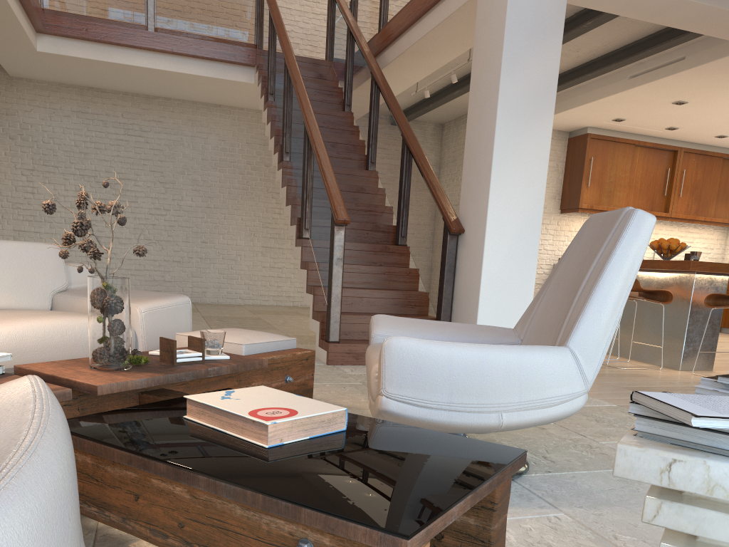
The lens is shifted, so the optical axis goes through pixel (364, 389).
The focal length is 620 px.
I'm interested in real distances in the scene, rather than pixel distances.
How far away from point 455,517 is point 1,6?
6895 mm

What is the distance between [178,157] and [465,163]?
5784 millimetres

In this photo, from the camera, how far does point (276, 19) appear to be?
6511 millimetres

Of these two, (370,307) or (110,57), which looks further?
(110,57)

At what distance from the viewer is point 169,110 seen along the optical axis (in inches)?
346

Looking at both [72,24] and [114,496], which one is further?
[72,24]

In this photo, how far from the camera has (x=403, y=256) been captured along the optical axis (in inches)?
221

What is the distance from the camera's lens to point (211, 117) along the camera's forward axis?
29.5ft

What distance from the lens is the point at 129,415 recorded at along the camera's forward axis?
1.54m

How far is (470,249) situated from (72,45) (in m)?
5.63

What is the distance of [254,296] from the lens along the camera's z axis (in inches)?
382

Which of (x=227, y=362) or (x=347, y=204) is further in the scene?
(x=347, y=204)

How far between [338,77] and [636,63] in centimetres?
338

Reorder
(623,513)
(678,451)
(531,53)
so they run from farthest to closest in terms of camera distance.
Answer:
(531,53) > (623,513) > (678,451)

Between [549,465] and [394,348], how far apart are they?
38.4 inches

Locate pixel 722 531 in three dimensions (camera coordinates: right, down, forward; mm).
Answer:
(549, 219, 953)

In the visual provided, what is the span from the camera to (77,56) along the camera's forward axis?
23.4 ft

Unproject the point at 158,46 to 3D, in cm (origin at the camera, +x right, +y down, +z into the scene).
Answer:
(-241, -401, 726)

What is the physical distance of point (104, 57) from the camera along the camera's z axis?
721 cm

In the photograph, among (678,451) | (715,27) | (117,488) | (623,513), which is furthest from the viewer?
(715,27)

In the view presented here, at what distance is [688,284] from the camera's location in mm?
5263

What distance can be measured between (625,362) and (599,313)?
396 centimetres

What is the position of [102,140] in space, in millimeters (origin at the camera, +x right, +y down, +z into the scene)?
(-3630, -3448, 8612)
